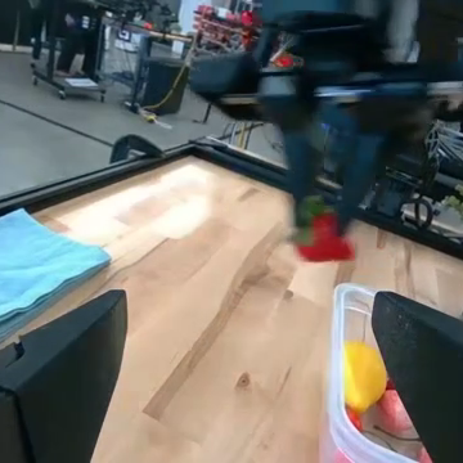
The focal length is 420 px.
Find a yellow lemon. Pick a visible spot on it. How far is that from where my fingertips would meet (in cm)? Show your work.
Where the fingertips would meet: at (253, 309), depth ≈ 11.0 cm
Yellow lemon: at (367, 377), depth ≈ 30.0 cm
Ahead = object depth - fingertip depth = 30.0 - 11.0 = 19.0 cm
Right of the fingertips ≈ 10.0 cm
Down from the fingertips ≈ 8.3 cm
Total distance = √(ahead² + right² + down²) = √(19.0² + 10.0² + 8.3²) = 23.0 cm
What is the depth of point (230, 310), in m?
0.395
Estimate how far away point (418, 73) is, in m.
0.202
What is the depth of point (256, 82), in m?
0.248
